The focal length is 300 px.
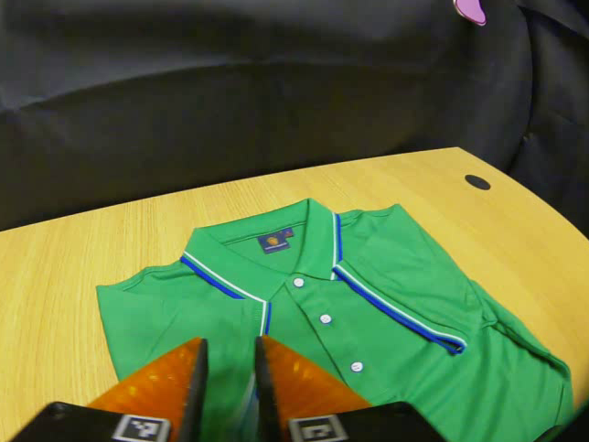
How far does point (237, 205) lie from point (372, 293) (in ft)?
0.641

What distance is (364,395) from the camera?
153 millimetres

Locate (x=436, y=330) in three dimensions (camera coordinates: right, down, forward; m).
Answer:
(0.114, 0.093, 0.192)

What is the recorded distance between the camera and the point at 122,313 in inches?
7.30

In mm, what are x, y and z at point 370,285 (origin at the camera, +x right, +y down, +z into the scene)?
(66, 61, 235)

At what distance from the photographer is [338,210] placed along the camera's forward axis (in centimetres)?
34.4

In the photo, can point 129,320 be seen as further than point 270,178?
No

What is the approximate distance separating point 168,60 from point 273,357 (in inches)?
13.39

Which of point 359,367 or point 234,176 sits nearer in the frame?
point 359,367

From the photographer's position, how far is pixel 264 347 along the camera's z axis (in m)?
0.129

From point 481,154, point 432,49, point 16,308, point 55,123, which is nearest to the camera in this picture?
point 16,308

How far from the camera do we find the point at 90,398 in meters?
0.123

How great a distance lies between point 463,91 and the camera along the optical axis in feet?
1.617

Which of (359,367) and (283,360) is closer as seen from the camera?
(283,360)

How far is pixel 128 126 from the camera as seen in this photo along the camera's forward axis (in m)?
0.290

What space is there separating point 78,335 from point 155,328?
68mm

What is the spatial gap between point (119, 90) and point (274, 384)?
347mm

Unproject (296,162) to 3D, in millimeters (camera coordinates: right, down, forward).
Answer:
(5, -101, 439)

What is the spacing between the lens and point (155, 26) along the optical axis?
23.0 cm

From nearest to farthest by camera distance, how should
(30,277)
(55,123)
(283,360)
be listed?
1. (283,360)
2. (30,277)
3. (55,123)

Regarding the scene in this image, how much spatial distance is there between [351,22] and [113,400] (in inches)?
19.22

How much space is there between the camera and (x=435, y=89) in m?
0.453

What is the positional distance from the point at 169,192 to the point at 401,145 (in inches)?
16.26
